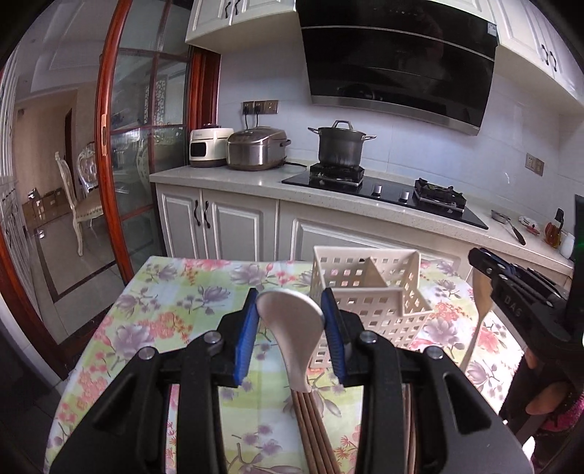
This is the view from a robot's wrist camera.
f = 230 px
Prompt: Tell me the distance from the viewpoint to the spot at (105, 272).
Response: 58.4 in

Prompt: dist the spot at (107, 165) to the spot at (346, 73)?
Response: 50.0 in

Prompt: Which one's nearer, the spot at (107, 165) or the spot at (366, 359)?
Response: The spot at (366, 359)

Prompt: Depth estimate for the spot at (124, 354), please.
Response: 9.3 in

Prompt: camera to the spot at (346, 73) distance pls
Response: 32.6 in

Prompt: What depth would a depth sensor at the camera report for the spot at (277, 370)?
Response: 10.4 in

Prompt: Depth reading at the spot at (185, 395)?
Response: 1.9 in

